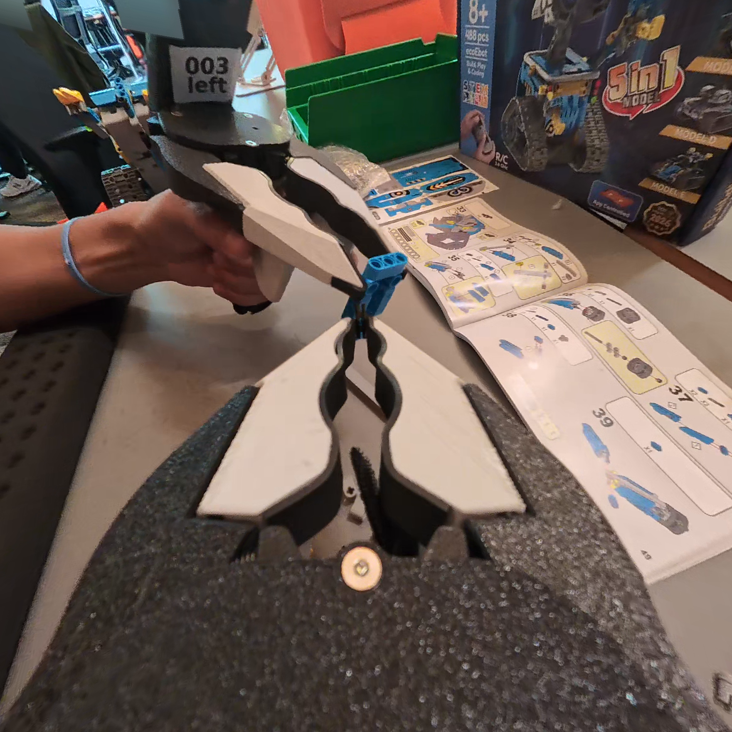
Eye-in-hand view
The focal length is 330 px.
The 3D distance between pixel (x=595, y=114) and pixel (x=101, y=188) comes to 123.4 cm.
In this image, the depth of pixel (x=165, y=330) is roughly 32.6 cm.
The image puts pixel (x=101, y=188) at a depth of 97.1 cm.
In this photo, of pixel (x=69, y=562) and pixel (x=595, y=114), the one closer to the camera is pixel (x=69, y=562).
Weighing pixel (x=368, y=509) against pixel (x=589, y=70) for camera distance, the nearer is pixel (x=368, y=509).
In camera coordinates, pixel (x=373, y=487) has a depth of 20.7 cm.
